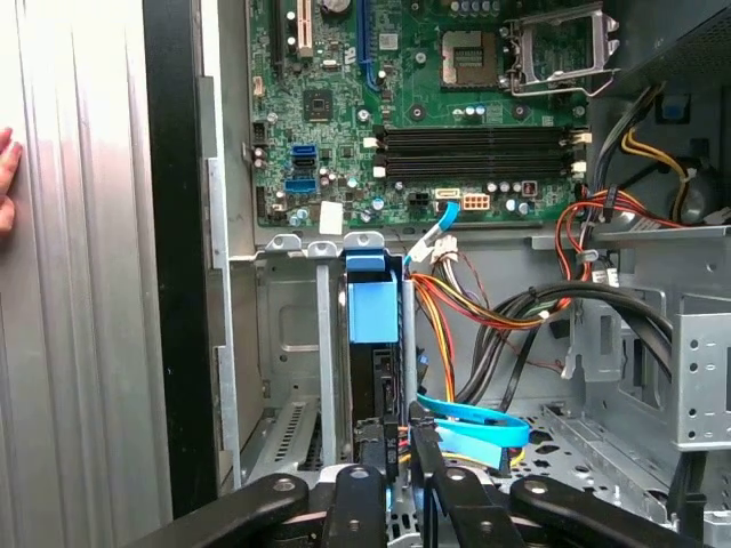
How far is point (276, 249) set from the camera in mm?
193

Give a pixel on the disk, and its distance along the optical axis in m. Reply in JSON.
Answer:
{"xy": [374, 387], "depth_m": 0.203}

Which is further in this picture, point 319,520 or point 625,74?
point 625,74

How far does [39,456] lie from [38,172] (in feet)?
0.731

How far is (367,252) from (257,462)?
0.138m

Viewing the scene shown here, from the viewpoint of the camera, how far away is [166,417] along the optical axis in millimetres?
180

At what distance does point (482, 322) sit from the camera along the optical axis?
0.296 metres

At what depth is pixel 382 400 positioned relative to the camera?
0.203m

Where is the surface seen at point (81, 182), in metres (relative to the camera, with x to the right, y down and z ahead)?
(-0.218, -0.075, 0.343)

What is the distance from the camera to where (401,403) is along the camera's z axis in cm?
20.7

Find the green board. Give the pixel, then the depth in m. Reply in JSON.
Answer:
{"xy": [458, 125], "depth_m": 0.327}

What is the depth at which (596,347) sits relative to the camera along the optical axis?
297 mm

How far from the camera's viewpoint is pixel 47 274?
347 mm

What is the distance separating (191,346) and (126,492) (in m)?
0.262

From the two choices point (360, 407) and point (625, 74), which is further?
point (625, 74)

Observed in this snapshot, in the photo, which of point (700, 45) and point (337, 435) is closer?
point (337, 435)

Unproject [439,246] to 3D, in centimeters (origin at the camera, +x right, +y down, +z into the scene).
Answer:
(5.5, -2.5, 33.6)

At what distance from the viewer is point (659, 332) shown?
238 millimetres

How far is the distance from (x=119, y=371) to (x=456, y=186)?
29.6cm
